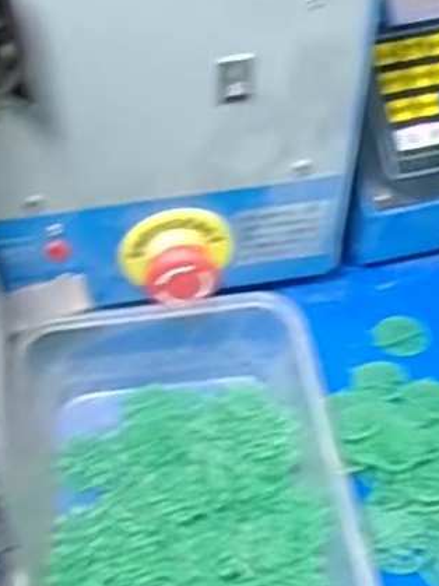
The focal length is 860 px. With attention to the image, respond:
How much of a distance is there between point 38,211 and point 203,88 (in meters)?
0.102

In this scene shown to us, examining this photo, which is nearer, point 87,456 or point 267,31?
point 267,31

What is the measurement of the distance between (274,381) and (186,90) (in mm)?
158

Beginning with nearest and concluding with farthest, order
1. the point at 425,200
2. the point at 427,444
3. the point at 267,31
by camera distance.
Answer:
the point at 267,31 < the point at 427,444 < the point at 425,200

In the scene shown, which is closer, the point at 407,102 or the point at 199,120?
the point at 199,120

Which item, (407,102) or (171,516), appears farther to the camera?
(407,102)

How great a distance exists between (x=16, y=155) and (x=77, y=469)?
155 mm

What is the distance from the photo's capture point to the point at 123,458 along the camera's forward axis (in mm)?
414

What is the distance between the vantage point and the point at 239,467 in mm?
409

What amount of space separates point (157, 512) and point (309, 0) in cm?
23.1

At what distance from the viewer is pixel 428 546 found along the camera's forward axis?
0.392m

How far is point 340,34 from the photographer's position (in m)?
0.371

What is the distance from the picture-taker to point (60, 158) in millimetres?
407

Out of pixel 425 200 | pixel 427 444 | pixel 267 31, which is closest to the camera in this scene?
pixel 267 31

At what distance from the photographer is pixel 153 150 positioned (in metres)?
0.407

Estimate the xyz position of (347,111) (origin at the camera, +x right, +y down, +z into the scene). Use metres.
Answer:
(0.058, -0.083, 0.401)

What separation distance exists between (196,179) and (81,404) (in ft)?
0.442

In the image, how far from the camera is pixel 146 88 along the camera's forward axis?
0.374 meters

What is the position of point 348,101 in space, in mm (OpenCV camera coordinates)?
(58, -87, 398)

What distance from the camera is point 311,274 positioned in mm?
484

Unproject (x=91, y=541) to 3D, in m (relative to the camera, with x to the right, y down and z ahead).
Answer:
(-0.058, 0.113, 0.380)

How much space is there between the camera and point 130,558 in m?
0.371

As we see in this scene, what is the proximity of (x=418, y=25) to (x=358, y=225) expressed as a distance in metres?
0.123
